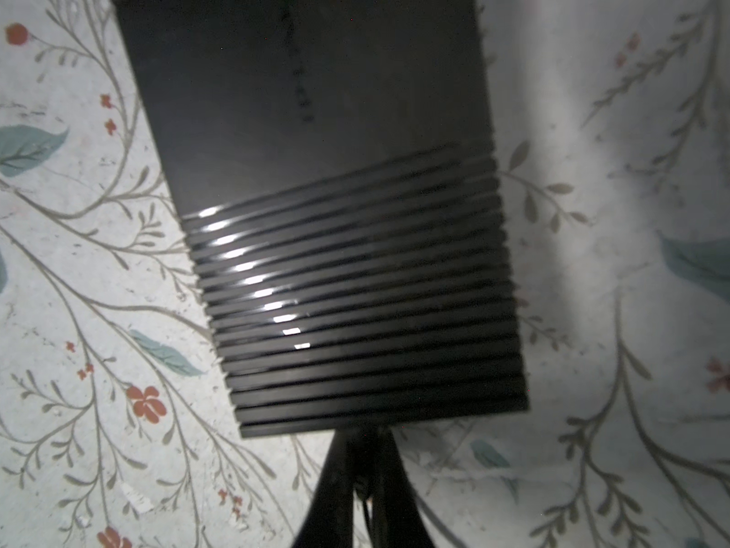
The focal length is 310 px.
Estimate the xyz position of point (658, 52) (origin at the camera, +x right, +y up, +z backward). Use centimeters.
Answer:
(6.5, 4.6, -6.7)

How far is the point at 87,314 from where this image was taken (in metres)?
0.108

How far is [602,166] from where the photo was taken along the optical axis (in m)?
0.073

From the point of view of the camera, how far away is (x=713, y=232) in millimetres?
73

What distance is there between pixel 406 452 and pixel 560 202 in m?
0.083

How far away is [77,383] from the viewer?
0.117 m

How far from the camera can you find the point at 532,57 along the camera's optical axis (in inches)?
2.77

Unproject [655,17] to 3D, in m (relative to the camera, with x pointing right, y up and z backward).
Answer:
(0.063, 0.052, -0.065)

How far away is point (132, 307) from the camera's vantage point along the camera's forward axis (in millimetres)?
104

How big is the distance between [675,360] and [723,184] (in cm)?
4.2

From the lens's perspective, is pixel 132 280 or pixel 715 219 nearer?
pixel 715 219

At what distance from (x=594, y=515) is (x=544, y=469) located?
0.020 m

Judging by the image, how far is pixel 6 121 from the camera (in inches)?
3.78

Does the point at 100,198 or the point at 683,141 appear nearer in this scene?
the point at 683,141

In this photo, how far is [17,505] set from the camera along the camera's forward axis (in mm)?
139

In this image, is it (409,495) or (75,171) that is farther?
(75,171)

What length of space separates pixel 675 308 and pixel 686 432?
3.4cm

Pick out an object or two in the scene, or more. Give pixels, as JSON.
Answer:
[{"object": "box", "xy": [345, 238]}]
